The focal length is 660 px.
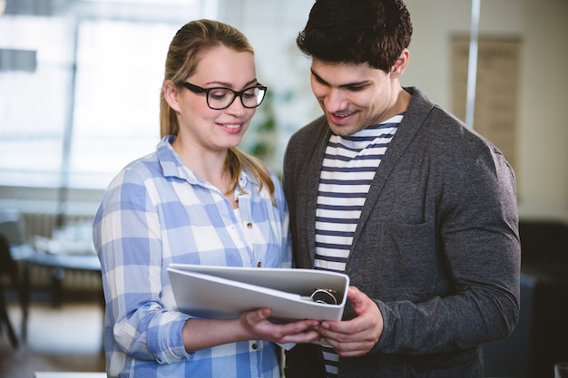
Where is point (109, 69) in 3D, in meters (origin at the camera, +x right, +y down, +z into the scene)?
(-1.73, -1.18, 6.55)

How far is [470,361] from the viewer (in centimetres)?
173

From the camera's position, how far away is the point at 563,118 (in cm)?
622

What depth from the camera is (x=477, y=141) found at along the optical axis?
1.62 m

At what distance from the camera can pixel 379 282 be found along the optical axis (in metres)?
1.68

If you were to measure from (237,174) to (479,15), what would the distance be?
5.07 m

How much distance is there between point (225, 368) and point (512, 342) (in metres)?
3.04

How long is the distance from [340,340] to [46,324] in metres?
4.67

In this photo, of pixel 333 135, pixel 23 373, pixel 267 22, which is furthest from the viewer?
pixel 267 22

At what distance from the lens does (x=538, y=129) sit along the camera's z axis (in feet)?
20.5

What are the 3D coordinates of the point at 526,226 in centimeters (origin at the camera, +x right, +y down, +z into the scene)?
(210, 32, 573)

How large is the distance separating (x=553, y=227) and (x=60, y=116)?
4.74 meters

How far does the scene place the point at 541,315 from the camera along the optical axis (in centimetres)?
404

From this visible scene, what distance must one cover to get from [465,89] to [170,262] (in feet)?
17.2

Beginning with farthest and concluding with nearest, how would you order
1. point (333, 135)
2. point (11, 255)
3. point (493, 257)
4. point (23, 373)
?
point (11, 255) > point (23, 373) > point (333, 135) > point (493, 257)

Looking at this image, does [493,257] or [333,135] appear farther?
[333,135]

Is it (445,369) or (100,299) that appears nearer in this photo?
(445,369)

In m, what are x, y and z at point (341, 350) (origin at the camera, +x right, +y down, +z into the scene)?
(0.13, 0.35, 1.46)

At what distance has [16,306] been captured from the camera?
6066 millimetres

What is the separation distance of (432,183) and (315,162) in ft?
1.27

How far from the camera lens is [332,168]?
1860 millimetres

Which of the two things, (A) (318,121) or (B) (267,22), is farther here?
(B) (267,22)

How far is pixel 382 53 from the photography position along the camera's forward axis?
1.60m
